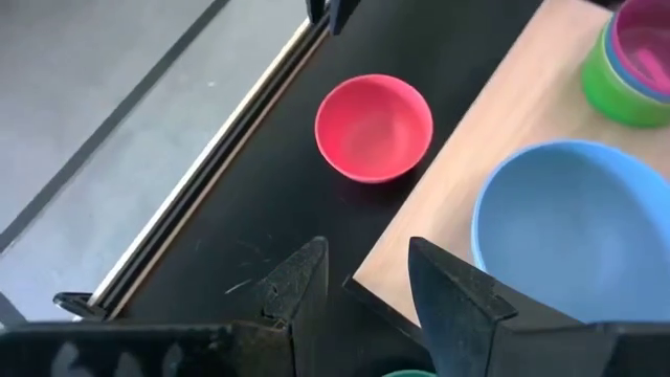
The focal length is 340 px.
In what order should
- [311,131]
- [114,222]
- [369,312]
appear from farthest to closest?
[114,222] > [311,131] > [369,312]

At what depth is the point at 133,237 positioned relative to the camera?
133.3cm

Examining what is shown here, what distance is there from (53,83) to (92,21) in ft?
1.245

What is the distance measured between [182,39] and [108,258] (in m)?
1.050

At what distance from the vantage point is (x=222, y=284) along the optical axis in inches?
18.13

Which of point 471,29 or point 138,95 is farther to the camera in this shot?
point 138,95

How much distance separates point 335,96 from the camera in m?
0.461

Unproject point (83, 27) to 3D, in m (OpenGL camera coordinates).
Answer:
(-1.298, 0.838, -1.708)

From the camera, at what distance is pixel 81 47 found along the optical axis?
1.670 m

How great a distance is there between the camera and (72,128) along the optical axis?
152.8 centimetres

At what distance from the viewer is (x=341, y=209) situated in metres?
0.476

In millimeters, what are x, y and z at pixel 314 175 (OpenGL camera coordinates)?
(-34, 24, -496)

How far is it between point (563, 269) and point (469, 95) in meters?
0.312

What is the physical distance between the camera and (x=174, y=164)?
55.58 inches

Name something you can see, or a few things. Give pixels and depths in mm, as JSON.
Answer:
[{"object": "green bowl", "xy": [605, 85], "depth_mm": 310}, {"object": "red bowl", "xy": [374, 125], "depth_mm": 503}, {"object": "blue-grey bowl", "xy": [576, 226], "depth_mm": 288}]

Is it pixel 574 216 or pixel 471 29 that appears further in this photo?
pixel 471 29

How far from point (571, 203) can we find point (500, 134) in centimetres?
9.1

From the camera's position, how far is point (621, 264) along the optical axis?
0.878 feet
